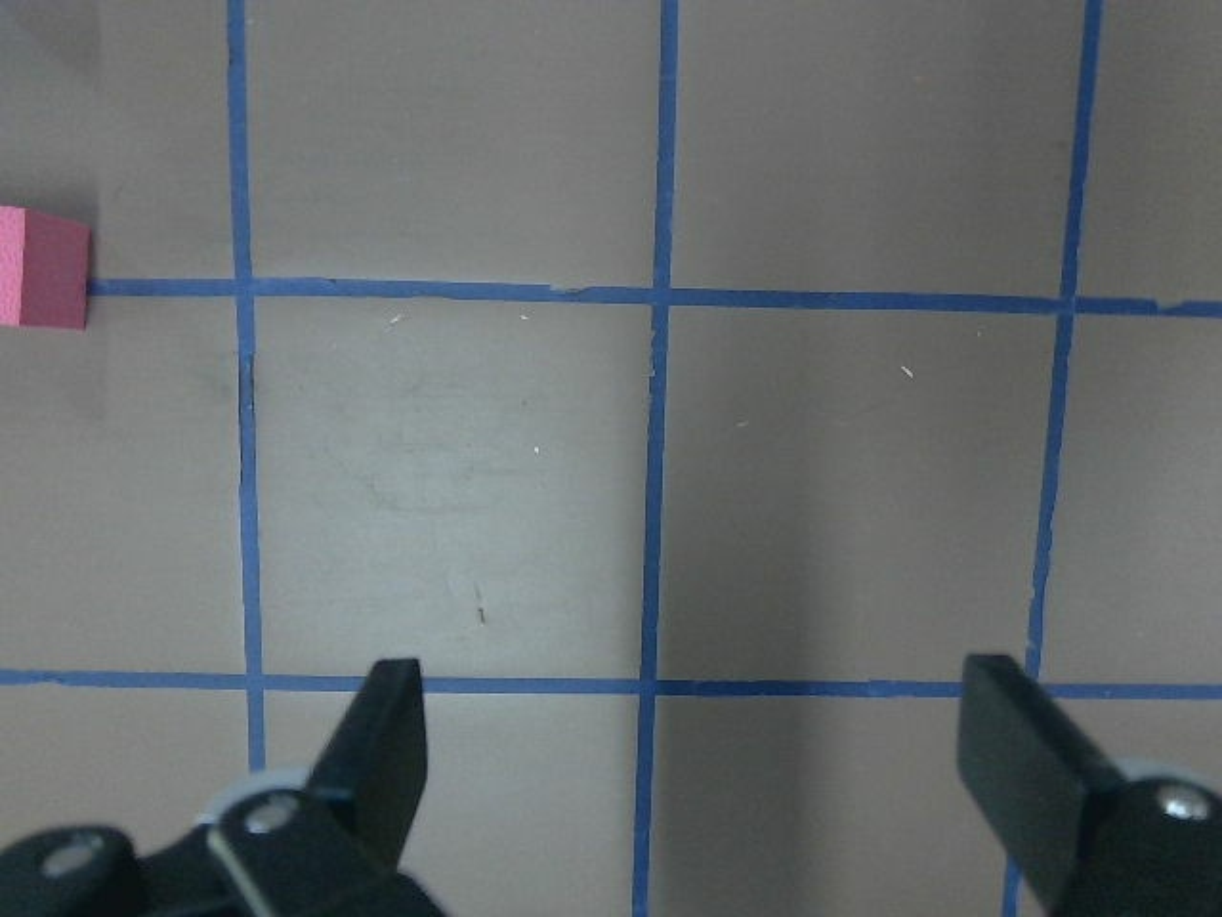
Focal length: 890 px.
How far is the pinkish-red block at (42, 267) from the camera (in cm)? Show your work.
Physical size ≈ 5.9 cm
Edges: (39, 326), (45, 213)
Size in pixels = √((45 − 39)² + (326 − 213)²) = 113 px
Depth = focal length × physical size ÷ size in pixels = 890 × 5.9 ÷ 113 = 46.5 cm
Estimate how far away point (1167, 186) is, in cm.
51.8
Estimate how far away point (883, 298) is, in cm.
52.2
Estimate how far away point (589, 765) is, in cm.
55.6
